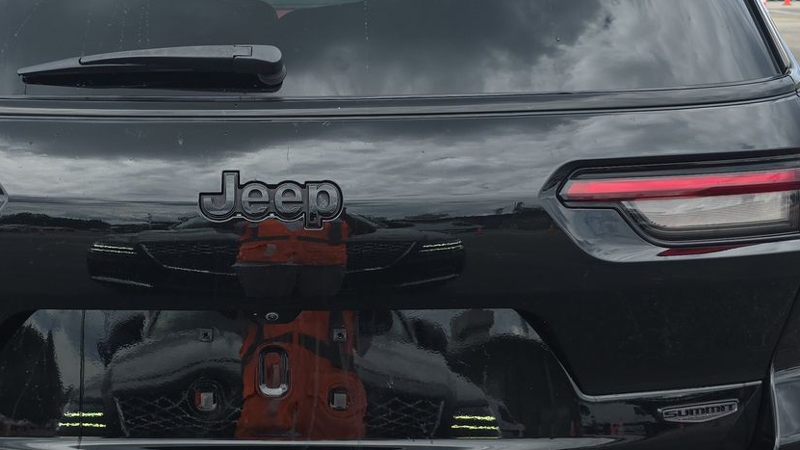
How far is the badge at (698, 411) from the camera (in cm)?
142.5
